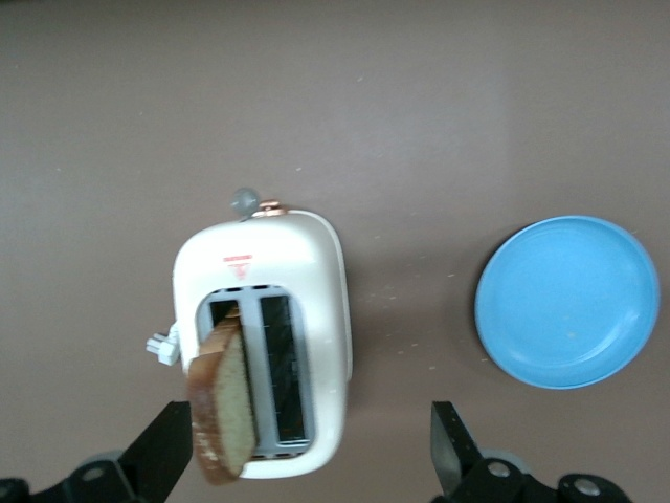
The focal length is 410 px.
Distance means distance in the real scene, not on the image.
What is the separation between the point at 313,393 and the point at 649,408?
43.2cm

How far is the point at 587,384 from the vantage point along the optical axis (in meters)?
0.463

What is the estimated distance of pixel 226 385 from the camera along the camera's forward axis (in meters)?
0.292

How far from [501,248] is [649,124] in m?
0.213

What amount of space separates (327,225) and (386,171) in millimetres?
92

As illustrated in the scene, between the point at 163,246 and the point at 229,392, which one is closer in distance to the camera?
the point at 229,392

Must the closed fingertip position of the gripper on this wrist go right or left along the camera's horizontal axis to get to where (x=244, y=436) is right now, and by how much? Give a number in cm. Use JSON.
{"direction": "left", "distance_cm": 6.4}

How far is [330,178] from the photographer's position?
46.8cm

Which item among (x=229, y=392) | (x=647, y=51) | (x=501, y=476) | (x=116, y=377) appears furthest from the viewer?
(x=116, y=377)

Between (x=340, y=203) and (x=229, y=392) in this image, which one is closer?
(x=229, y=392)

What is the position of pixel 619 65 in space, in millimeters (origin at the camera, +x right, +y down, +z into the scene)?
(305, -206, 436)

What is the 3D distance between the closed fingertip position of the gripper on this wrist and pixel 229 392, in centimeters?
15.5

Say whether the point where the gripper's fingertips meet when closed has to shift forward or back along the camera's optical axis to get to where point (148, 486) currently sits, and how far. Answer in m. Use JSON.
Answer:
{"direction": "back", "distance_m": 0.048}

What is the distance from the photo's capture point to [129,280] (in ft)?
1.634

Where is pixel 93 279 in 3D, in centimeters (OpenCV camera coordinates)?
(-30.4, 2.9, 50.0)

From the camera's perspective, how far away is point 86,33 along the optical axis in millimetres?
460

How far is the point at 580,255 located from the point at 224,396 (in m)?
0.407

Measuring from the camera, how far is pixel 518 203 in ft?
1.514

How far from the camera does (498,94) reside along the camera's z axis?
446mm

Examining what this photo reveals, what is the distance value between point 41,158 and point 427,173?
459mm

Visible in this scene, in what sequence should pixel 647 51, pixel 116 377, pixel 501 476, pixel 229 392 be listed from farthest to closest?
pixel 116 377 → pixel 647 51 → pixel 229 392 → pixel 501 476

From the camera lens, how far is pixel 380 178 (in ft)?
1.527

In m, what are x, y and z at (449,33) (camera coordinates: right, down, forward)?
(0.122, -0.244, 0.440)

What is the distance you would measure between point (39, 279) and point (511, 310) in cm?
57.9

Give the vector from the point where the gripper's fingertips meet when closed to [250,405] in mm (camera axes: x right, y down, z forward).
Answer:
(-64, 63, 177)

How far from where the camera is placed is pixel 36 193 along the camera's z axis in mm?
489

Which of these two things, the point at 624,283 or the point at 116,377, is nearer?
the point at 624,283
